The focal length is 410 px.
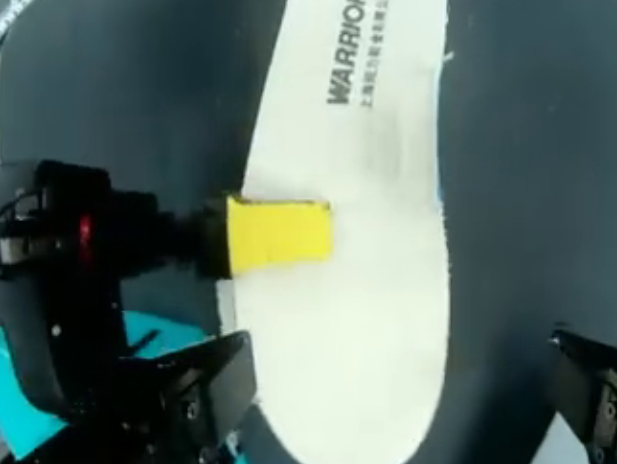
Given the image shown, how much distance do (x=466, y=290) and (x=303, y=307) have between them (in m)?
0.212

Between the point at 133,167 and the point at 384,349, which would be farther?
the point at 133,167

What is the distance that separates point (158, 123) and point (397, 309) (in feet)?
1.036

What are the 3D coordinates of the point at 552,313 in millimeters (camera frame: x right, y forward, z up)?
(207, 301, -76)

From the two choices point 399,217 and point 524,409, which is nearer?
point 399,217

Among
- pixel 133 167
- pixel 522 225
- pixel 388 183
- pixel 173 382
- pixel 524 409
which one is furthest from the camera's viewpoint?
pixel 133 167

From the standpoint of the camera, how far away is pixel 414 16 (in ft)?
0.464

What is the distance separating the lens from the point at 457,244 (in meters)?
0.312

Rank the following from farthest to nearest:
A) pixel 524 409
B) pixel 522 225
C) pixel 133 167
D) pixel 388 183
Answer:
pixel 133 167, pixel 524 409, pixel 522 225, pixel 388 183

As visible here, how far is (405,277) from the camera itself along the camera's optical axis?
0.149 meters

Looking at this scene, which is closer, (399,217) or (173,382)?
(173,382)

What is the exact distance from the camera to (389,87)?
14.5cm

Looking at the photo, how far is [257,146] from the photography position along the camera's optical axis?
0.499 ft

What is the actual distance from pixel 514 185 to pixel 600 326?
0.162m

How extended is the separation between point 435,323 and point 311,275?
51 millimetres

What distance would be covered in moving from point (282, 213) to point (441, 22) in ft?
0.319

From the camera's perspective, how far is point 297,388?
0.518ft

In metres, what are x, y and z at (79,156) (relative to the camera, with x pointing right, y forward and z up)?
(-0.276, 0.421, 0.080)

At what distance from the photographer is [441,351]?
14.8 centimetres

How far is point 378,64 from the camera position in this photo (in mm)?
146

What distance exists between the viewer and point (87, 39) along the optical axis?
37.9 cm

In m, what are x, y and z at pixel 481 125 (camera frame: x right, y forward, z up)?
(0.129, 0.279, 0.081)

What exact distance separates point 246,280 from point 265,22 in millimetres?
247
